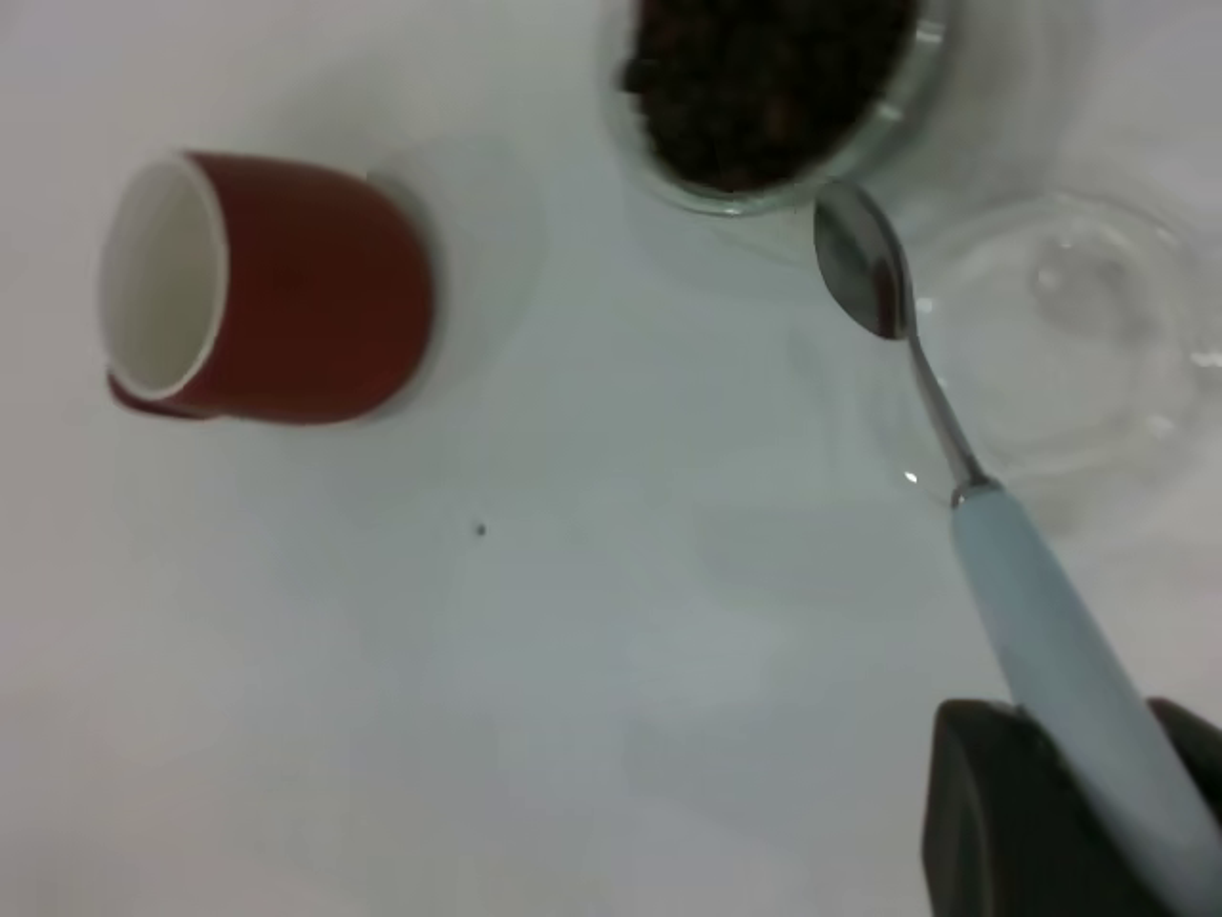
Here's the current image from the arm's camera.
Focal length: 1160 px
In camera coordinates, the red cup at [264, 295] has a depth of 37 cm.
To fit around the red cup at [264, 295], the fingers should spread 11 cm.
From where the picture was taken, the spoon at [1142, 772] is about 11 cm away.
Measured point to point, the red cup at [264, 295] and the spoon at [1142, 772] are 31 cm apart.
